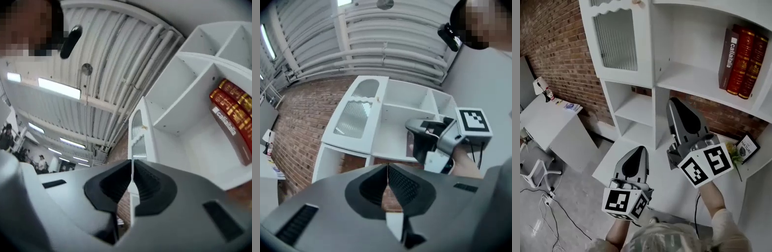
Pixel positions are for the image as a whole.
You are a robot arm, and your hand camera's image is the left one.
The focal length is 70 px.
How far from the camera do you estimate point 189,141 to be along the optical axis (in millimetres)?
350

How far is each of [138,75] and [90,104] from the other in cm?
122.5

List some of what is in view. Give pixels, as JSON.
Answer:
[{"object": "door", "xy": [138, 132]}]

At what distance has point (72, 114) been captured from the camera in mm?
2167

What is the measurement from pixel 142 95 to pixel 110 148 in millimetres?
2855

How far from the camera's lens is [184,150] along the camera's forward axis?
36.1cm

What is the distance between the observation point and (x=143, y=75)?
3.071 feet

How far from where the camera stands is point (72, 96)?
1.266m

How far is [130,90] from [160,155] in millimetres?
1205

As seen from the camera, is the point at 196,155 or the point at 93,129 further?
the point at 93,129

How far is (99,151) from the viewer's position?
3.528 m

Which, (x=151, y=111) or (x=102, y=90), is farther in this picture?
(x=102, y=90)

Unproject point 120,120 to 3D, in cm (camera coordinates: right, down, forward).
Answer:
(-11.7, -12.8, 167.3)

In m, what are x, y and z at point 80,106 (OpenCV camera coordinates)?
(-1.308, -0.542, 1.932)

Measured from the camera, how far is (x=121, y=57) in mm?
1056

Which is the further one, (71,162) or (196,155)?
(71,162)

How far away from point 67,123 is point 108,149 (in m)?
1.902

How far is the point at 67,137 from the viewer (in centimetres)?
316.9
